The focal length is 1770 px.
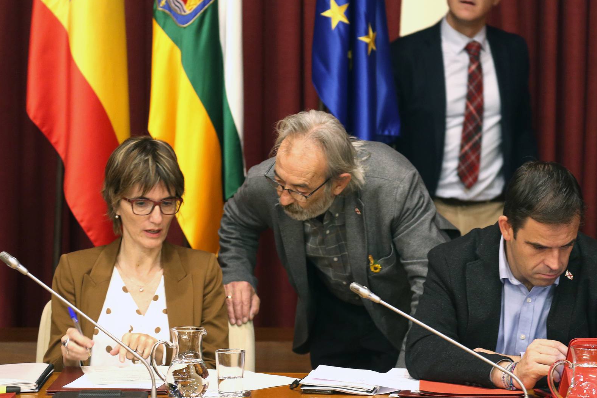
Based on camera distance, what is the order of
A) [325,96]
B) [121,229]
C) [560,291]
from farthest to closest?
[325,96] > [121,229] > [560,291]

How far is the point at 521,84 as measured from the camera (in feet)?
24.2

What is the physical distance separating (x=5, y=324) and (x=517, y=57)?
2.70m

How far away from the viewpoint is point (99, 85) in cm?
721

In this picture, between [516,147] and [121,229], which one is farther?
[516,147]

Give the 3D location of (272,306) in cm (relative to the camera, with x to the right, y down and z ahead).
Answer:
(-12, 52, 852)

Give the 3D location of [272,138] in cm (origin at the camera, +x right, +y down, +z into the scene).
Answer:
(-13, -29, 854)

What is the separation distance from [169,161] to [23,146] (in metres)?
3.19

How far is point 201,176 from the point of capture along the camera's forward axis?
7260 millimetres

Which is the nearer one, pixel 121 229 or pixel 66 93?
pixel 121 229

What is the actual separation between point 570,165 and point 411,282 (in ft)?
9.08

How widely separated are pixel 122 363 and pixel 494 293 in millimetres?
1052

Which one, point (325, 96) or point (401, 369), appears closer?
point (401, 369)

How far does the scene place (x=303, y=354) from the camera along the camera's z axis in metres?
6.77

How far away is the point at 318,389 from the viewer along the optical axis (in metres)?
4.36

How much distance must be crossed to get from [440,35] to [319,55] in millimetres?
566

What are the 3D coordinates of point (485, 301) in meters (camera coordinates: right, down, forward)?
(0.50, 0.28, 4.78)

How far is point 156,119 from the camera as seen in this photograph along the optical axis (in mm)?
7306

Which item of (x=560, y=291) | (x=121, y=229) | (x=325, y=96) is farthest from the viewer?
(x=325, y=96)

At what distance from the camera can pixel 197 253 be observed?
563 cm

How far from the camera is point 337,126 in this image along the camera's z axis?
545cm

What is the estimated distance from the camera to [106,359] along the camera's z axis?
206 inches

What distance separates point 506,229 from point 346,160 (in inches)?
36.0
